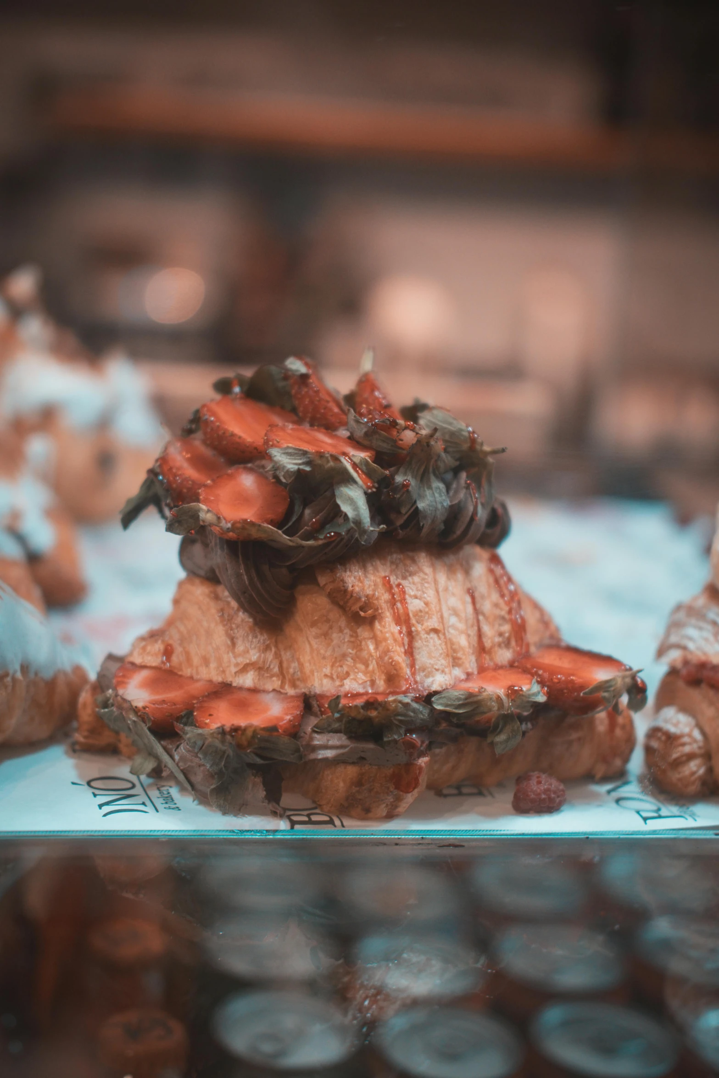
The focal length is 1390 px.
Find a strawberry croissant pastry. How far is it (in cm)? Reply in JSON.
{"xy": [346, 614], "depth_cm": 35.3}
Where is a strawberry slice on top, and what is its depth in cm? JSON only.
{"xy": [580, 678], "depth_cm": 36.3}
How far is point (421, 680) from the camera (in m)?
0.351
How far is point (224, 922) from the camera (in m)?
0.310
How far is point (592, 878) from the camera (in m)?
0.329
